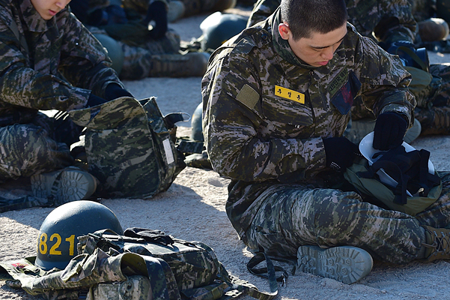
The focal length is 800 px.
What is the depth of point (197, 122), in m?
6.055
